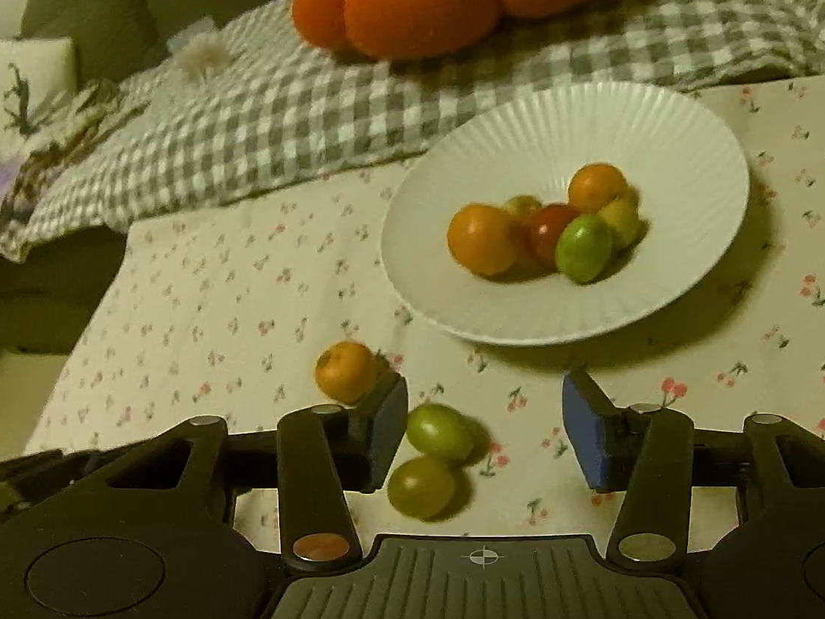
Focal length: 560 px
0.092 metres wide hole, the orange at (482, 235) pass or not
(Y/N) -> Y.
